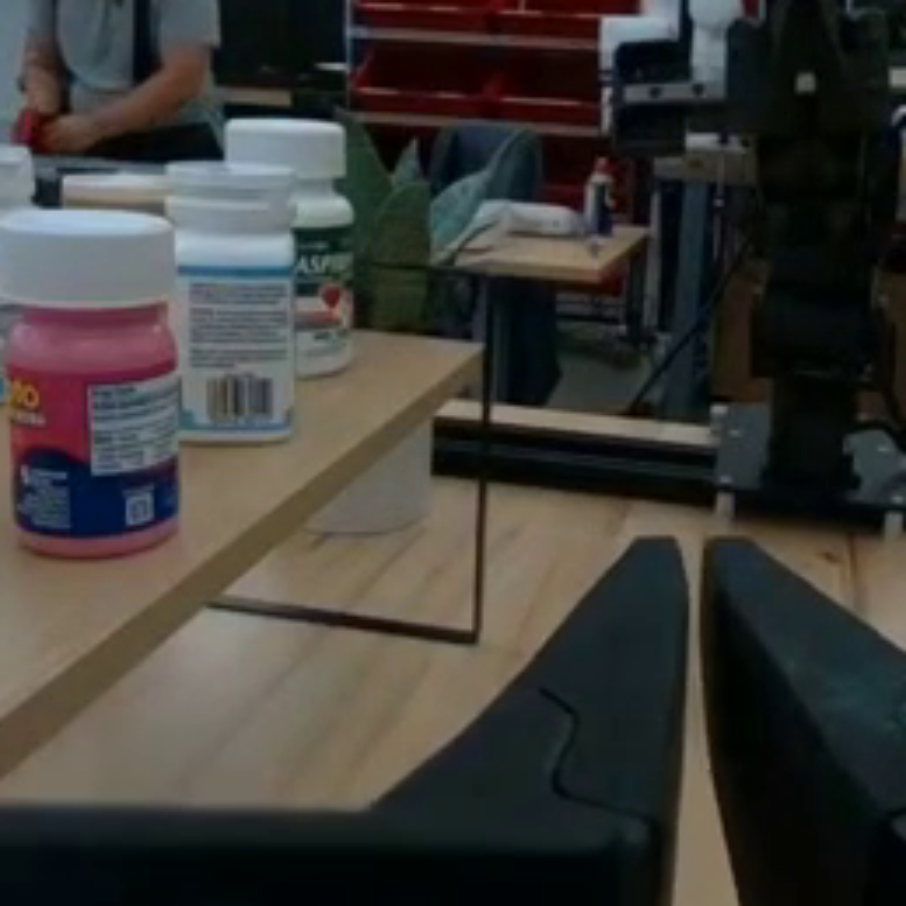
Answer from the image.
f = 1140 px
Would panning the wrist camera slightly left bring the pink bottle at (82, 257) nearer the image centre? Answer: yes
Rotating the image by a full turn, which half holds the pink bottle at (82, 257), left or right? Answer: left
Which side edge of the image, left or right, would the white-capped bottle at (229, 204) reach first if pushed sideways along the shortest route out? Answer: left
